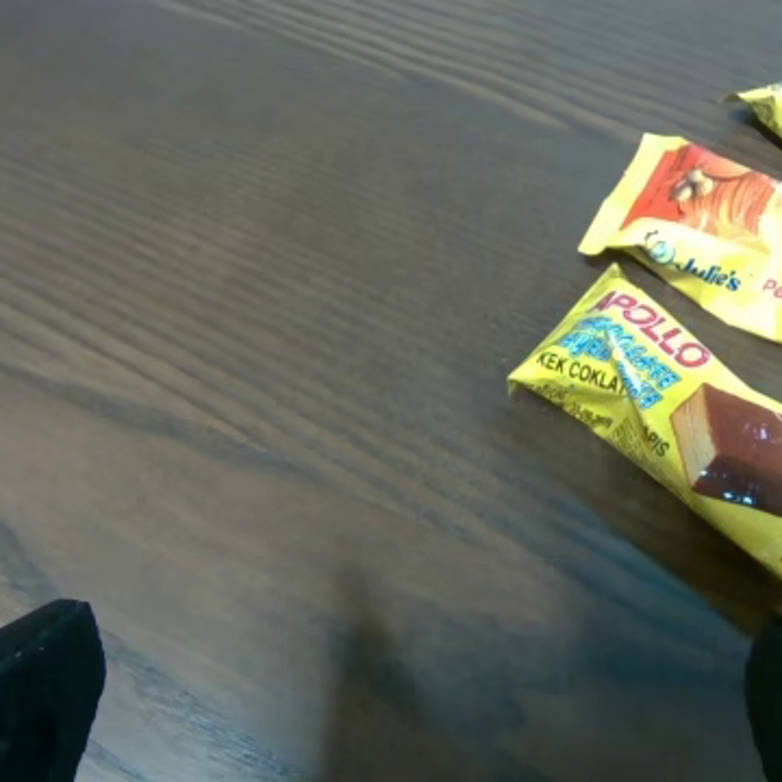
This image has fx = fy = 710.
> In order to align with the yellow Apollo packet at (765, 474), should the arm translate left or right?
right
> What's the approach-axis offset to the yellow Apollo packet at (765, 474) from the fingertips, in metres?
0.084 m
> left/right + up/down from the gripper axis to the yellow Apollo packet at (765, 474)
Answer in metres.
right: 0.091 m, down: 0.027 m
